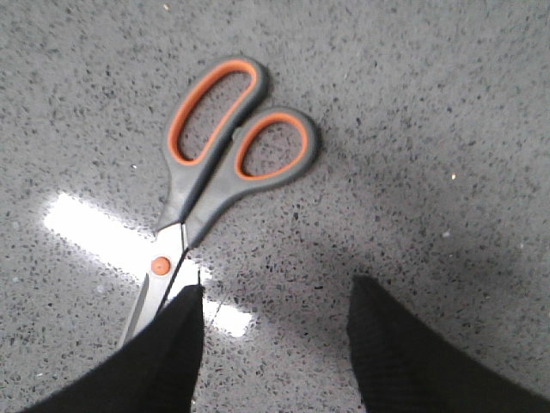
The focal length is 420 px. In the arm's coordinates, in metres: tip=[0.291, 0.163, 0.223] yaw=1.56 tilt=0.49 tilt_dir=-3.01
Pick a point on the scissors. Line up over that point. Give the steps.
Scissors: at (207, 182)
Where the gripper would land: (294, 281)
Offset right in the image ≈ -0.044 m
Offset up in the image ≈ 0.054 m
Image right, in the arm's axes = (cos(yaw), sin(yaw)) = (cos(1.56), sin(1.56)) = (0.011, 1.000)
Image up, in the arm's axes = (-sin(yaw), cos(yaw)) = (-1.000, 0.011)
Move = offset right · image right + offset up · image up = -0.044 · (0.011, 1.000) + 0.054 · (-1.000, 0.011) = (-0.054, -0.043) m
New position = tip + move = (0.291, 0.163) + (-0.054, -0.043) = (0.237, 0.120) m
Length of the move = √((-0.054)² + (-0.043)²) = 0.069 m
Lined up before the move (within 0.02 m)? 0.069 ≥ 0.02, so no
